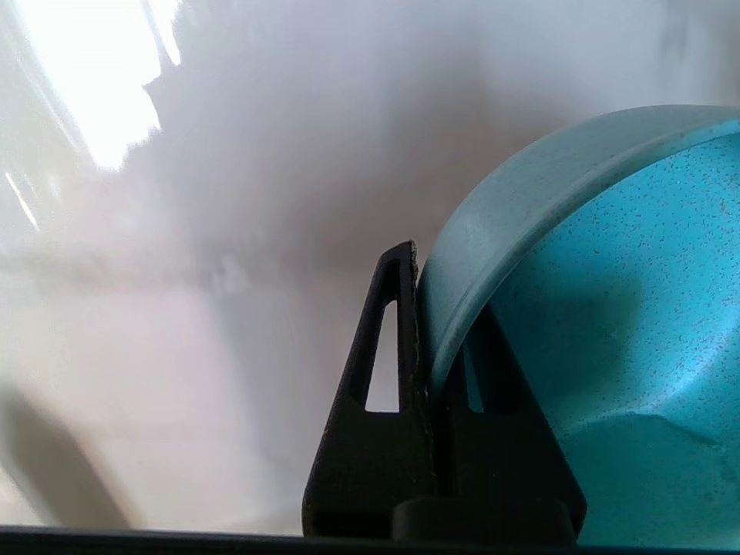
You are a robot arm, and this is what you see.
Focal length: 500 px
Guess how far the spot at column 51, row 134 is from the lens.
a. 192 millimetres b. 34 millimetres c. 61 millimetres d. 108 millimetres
a
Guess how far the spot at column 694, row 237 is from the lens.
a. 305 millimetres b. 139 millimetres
b
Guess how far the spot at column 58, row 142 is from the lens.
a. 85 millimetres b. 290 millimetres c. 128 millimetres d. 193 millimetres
d
